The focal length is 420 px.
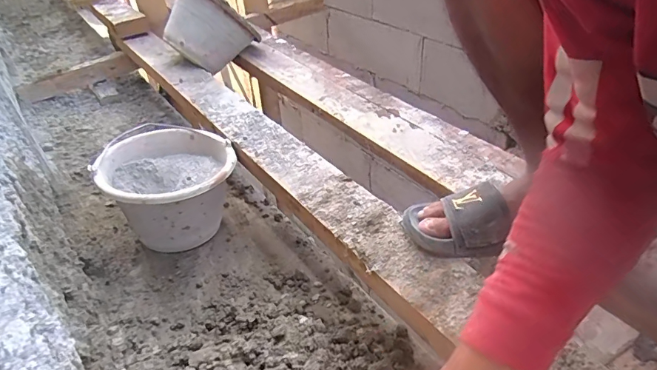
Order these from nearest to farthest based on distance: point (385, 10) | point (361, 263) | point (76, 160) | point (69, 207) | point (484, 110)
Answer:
1. point (361, 263)
2. point (69, 207)
3. point (76, 160)
4. point (484, 110)
5. point (385, 10)

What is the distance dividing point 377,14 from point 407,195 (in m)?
0.781

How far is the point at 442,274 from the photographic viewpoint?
513 mm

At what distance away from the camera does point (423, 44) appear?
1326 mm

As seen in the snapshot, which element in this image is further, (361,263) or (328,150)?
(328,150)

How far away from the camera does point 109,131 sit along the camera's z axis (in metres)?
1.151

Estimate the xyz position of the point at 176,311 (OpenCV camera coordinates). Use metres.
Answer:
(-0.242, 0.202, 0.664)

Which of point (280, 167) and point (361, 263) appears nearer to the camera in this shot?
point (361, 263)

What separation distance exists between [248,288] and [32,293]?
15.82 inches

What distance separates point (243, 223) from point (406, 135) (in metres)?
0.371

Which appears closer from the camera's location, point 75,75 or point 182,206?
point 182,206

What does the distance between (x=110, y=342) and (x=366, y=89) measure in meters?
0.687

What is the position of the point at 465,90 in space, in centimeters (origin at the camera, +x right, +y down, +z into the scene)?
(40.5, -28.0, 123.6)

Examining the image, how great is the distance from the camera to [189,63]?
1.116 m

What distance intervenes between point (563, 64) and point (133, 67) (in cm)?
138.2

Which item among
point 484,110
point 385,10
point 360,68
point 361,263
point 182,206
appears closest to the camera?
point 361,263

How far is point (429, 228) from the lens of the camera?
21.60 inches

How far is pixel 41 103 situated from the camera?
4.058 ft

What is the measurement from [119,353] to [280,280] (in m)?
0.269

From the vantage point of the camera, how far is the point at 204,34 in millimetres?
1049

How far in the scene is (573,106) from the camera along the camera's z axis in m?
0.298

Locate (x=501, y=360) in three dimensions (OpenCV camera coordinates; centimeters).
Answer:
(13.6, 13.8, 32.8)

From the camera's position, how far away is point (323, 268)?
29.80 inches
